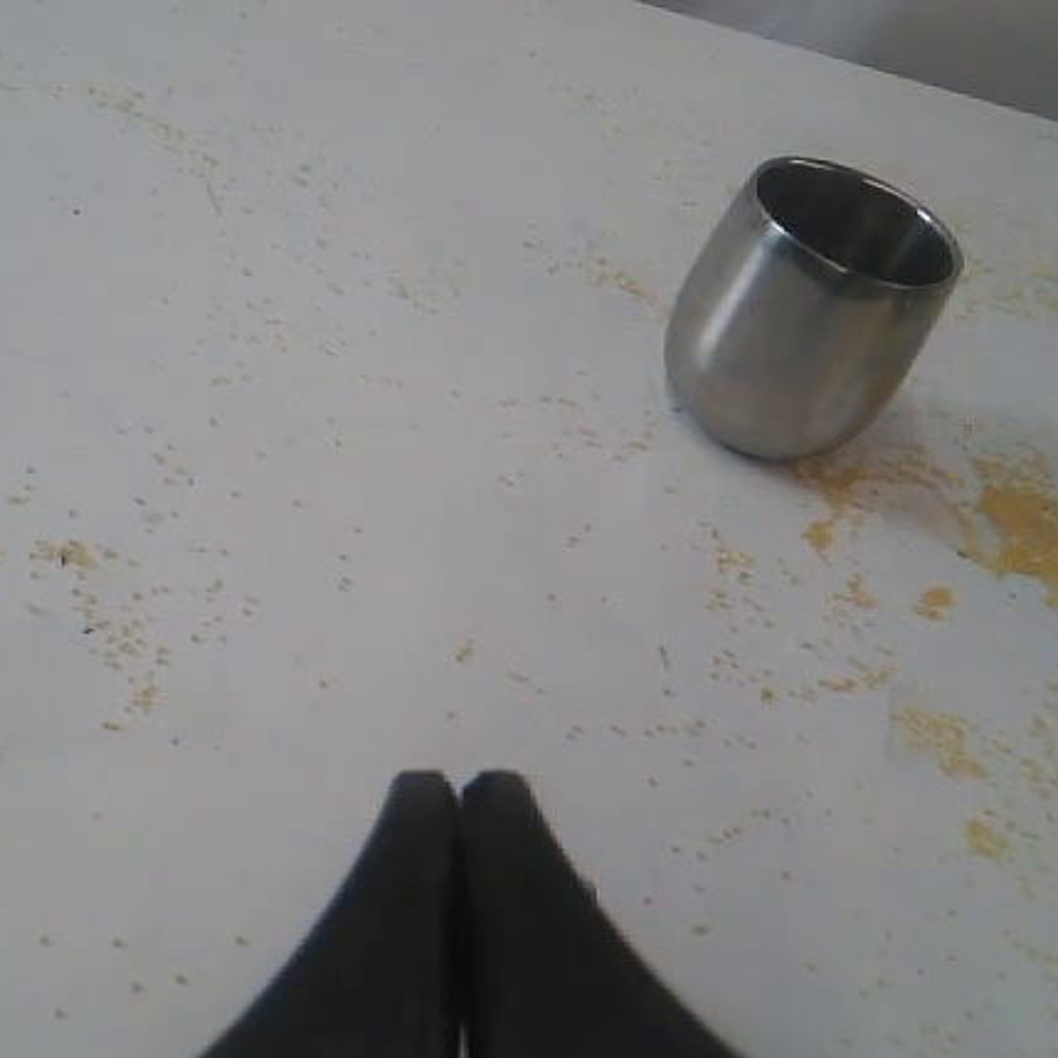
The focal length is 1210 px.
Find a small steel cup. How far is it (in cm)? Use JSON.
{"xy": [820, 284], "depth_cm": 33.3}
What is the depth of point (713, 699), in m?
0.304
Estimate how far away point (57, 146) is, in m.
0.406
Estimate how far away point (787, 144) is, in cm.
56.5
